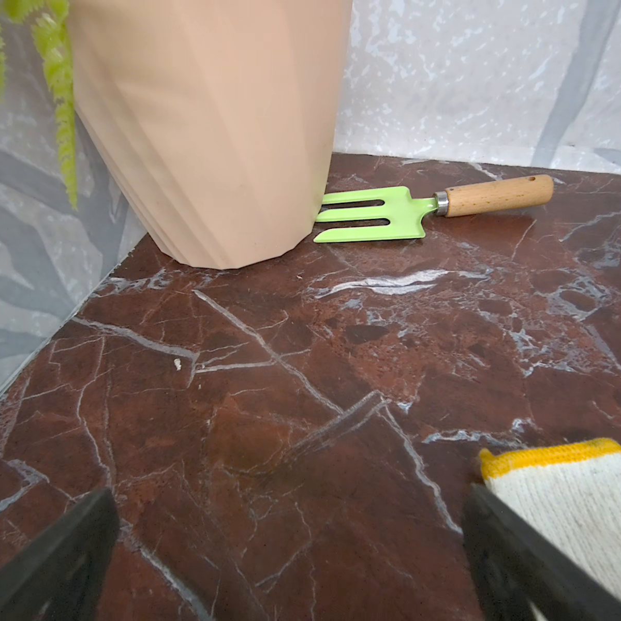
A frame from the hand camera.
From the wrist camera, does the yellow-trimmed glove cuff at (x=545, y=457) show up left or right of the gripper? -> Right.
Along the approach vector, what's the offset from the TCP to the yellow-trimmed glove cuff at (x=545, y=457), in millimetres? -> 49 millimetres ahead.
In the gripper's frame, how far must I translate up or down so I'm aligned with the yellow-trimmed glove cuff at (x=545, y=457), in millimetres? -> It's 38 millimetres down in the gripper's frame.
